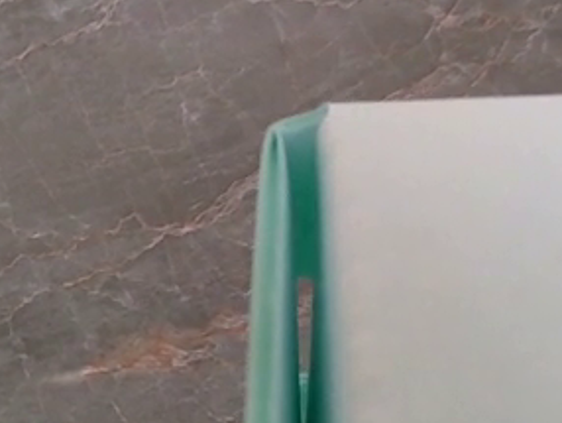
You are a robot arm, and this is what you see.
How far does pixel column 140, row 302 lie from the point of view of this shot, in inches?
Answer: 7.6 in.
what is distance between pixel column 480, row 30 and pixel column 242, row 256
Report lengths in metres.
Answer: 0.099 m.
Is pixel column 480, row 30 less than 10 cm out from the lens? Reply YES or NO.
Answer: NO.
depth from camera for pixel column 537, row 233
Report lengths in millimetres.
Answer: 60 mm.
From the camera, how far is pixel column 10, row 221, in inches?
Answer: 8.0 in.
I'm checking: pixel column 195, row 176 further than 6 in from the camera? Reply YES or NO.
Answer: YES.
